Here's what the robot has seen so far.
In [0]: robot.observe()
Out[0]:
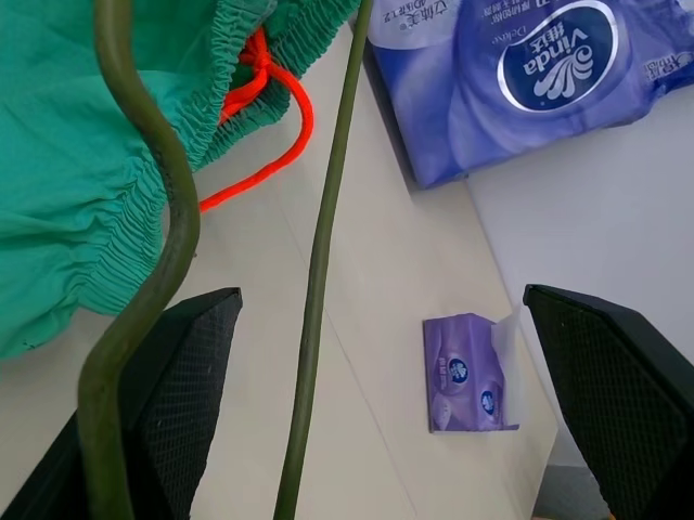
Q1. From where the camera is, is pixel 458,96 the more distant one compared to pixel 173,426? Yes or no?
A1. yes

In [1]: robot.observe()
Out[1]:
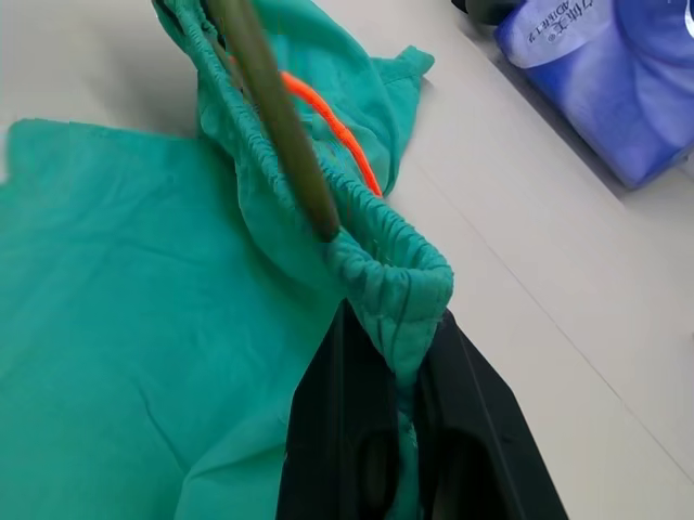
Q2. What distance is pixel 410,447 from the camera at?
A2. Along the camera's viewing axis, pixel 410,447 is 65 mm out.

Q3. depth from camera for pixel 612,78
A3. The distance between the camera and pixel 612,78 comes out to 437 mm.

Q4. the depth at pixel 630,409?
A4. The camera is separated from pixel 630,409 by 302 mm.

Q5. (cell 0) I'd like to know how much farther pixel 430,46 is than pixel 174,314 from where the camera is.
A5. Relative to pixel 174,314, pixel 430,46 is further back by 403 mm.

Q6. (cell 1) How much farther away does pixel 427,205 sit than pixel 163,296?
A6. Along the optical axis, pixel 427,205 lies beyond pixel 163,296 by 129 mm.

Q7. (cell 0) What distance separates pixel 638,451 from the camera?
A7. Pixel 638,451 appears at a camera distance of 64 mm.

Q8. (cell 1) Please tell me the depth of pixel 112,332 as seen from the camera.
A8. Pixel 112,332 lies at roughly 181 mm from the camera.

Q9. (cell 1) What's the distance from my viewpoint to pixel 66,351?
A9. Pixel 66,351 sits 169 mm from the camera.

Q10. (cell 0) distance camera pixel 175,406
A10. Pixel 175,406 lies at roughly 65 mm from the camera.

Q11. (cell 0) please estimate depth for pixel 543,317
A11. The camera sees pixel 543,317 at a depth of 95 mm.

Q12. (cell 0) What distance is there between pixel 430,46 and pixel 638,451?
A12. The direct distance between pixel 430,46 and pixel 638,451 works out to 495 mm.

